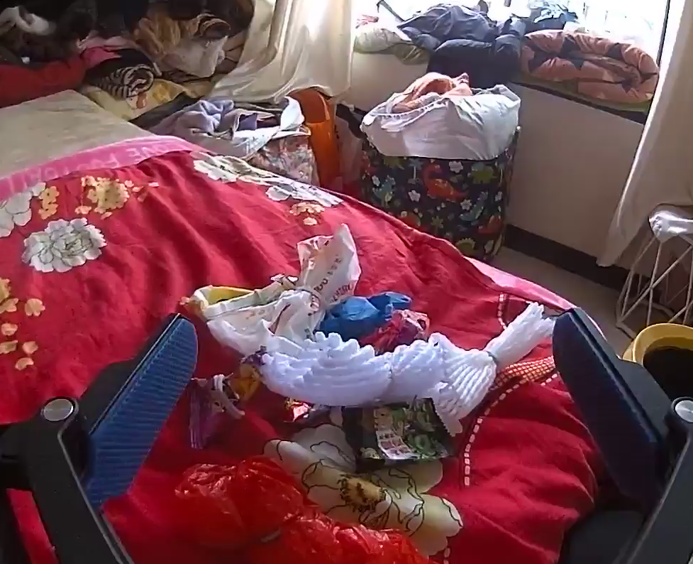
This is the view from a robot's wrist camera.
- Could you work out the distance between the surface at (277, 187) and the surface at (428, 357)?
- Estimated: 425 millimetres.
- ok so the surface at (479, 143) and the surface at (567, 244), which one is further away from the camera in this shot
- It would be the surface at (567, 244).
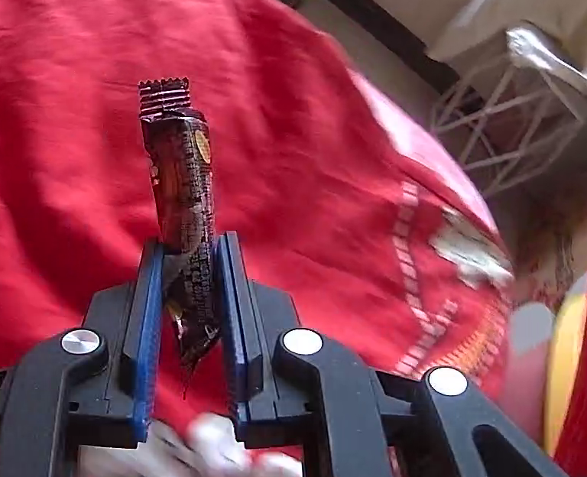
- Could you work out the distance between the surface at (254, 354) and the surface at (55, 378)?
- Estimated: 35 millimetres.
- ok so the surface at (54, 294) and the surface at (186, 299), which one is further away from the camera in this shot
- It would be the surface at (54, 294).
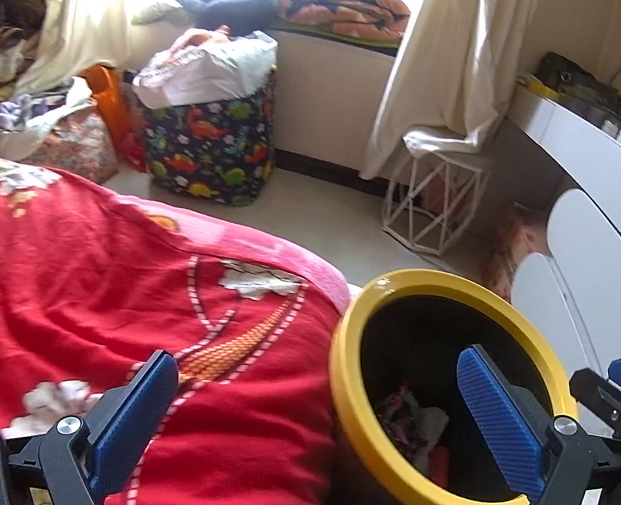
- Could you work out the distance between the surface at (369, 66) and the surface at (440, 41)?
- Estimated: 325 millimetres.
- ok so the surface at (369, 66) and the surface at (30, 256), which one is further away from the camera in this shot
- It would be the surface at (369, 66).
